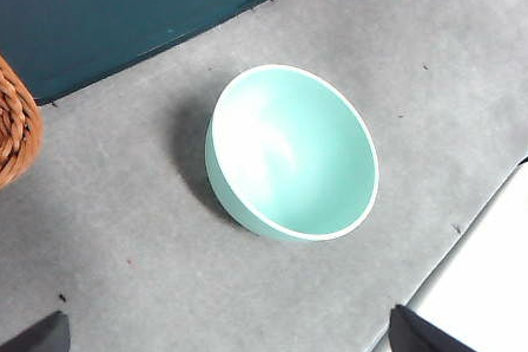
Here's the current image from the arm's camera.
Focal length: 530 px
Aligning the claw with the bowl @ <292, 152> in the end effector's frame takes 5 cm to the right and 4 cm down.
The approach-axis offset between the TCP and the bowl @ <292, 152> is 28 cm.
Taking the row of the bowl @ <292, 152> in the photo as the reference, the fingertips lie below it.
